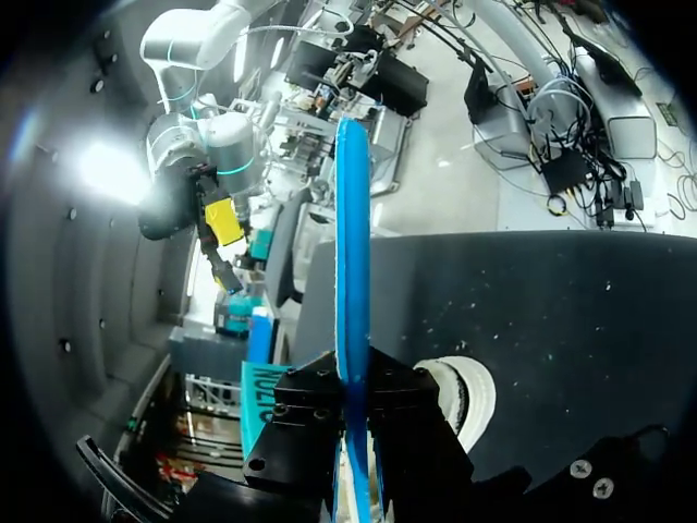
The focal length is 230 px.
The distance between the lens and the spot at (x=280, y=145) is 3.22 metres.
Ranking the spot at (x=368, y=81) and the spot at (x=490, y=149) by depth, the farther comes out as the spot at (x=368, y=81).
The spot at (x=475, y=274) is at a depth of 0.20 metres.
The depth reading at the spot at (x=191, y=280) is 4.31 metres.
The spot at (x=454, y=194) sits 1.17 metres from the camera.
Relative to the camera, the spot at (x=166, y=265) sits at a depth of 3.87 metres.
